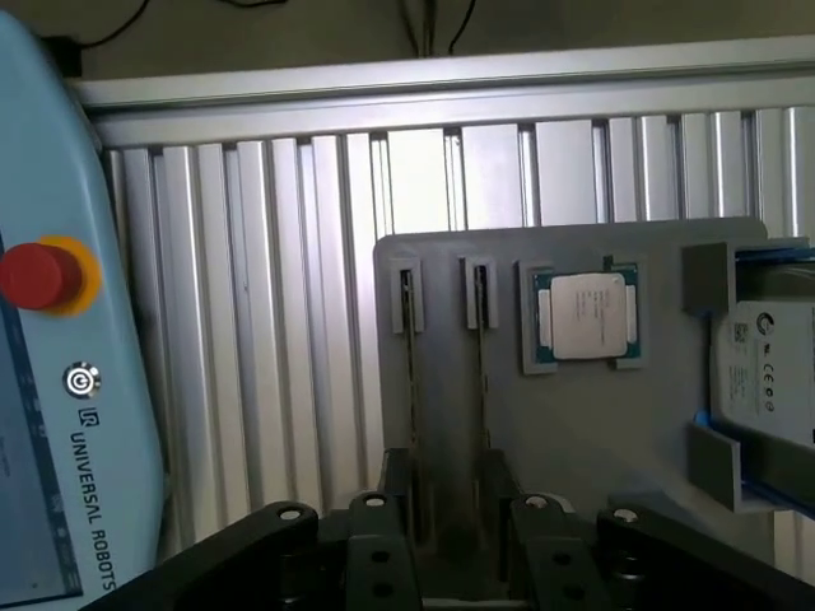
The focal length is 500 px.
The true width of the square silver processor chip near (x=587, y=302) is 44 millimetres.
